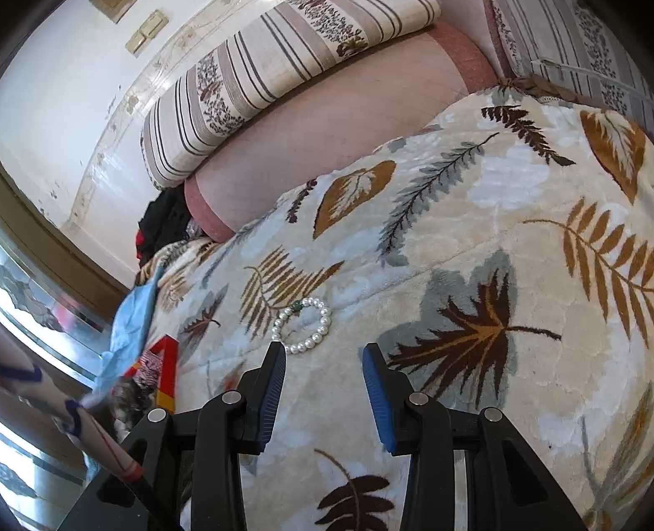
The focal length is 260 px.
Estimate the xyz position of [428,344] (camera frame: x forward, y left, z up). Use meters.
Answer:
(0.175, -0.077, -0.059)

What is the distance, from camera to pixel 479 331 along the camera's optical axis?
15.7 centimetres

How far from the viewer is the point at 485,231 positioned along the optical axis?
19.9cm

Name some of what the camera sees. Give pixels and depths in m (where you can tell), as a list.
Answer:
- leaf-patterned blanket (472,245): 0.200 m
- pearl bracelet (303,325)
- striped cushion (285,58)
- pink bolster (327,150): 0.469 m

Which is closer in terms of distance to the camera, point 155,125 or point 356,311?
point 356,311

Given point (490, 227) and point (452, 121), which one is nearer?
point (490, 227)

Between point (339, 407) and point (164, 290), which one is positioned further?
point (164, 290)

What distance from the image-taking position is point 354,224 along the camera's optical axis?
31.4cm

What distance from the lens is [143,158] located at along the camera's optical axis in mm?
492

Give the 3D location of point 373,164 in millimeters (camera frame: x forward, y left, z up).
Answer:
(393, -76, 166)

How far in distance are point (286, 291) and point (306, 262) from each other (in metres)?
0.044

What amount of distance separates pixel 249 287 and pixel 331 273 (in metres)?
0.147

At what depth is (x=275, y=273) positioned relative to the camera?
346mm

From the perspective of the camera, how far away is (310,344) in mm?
233

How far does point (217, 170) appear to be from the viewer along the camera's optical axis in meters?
0.515

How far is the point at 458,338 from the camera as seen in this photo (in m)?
0.164

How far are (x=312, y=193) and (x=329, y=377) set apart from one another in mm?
330

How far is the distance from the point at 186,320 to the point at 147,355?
0.350ft
